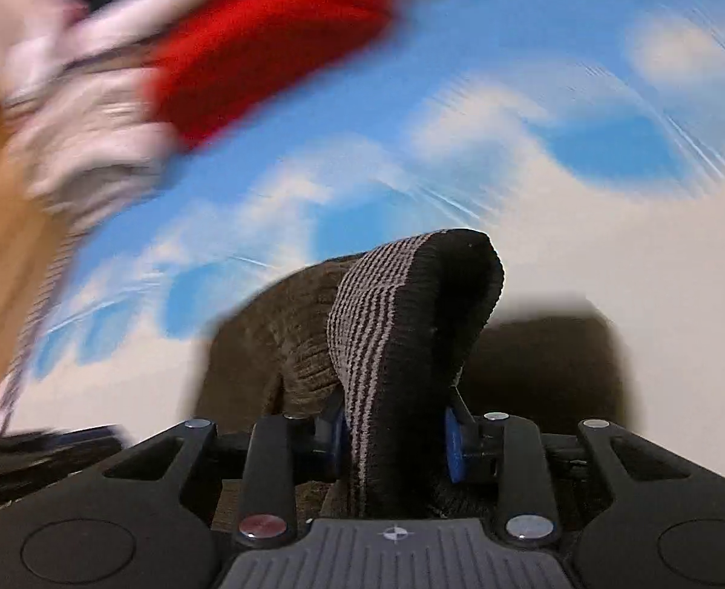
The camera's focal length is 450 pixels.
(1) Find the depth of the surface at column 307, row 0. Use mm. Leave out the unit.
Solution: 731
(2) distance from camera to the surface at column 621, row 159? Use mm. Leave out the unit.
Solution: 364
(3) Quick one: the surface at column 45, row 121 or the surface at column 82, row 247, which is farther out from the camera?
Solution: surface at column 82, row 247
